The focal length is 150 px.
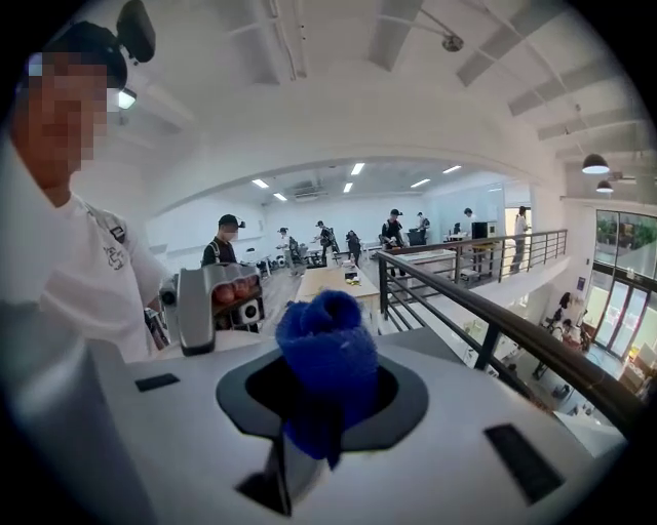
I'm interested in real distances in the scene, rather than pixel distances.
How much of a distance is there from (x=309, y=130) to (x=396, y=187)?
15.919 feet

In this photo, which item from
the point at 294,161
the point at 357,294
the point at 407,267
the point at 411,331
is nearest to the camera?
the point at 411,331

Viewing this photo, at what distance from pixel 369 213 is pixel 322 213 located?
1773 millimetres

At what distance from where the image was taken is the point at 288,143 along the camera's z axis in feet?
5.139

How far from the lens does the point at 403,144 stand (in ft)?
5.233

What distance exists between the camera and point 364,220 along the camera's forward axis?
19.050 ft

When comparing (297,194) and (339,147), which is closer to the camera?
(339,147)

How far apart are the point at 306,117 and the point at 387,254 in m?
1.934

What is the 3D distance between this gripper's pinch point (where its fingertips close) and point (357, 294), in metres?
1.379

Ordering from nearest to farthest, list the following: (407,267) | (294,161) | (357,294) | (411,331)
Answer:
1. (411,331)
2. (407,267)
3. (357,294)
4. (294,161)

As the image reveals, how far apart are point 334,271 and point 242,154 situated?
2.010m

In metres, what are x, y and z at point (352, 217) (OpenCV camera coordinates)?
(0.880, -1.594, 5.780)

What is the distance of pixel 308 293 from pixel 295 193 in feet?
16.231

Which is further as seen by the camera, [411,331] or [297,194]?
[297,194]

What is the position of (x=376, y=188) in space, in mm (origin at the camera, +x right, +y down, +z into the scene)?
(1738, -2666, 5363)

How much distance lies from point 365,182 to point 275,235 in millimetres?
3999

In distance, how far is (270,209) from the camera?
563.9 cm

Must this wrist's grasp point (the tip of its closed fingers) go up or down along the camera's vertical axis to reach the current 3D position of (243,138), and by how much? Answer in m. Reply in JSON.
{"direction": "up", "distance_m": 1.570}

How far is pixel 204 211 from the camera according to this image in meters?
3.322

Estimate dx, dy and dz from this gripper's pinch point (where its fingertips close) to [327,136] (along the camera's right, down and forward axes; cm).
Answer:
(-1.2, -151.4, 145.9)

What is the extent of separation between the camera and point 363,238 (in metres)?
5.950

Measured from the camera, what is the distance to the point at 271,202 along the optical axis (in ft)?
18.282

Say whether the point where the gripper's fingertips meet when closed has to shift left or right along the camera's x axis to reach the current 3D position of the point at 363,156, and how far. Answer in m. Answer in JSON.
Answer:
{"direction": "right", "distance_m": 0.417}

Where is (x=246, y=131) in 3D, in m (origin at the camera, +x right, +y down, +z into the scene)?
(-1.041, -1.612, 1.487)

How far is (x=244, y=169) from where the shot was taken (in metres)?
1.613

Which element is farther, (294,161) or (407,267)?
(294,161)

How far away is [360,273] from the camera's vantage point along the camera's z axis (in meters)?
1.977
